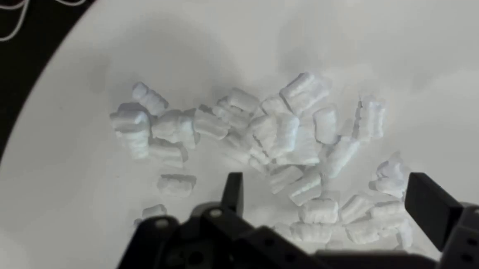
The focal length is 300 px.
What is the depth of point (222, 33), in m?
0.226
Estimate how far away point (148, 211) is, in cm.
26.4
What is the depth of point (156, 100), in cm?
23.3
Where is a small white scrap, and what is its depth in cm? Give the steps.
Position in the image: (151, 100)
Edge pixels: (133, 85), (163, 111)
Span in the image = √((163 − 133)² + (111 − 85)²) = 40 px
True span ≈ 2.9 cm
Depth = focal length × true span / span in the image = 300 × 2.9 / 40 = 21.8 cm
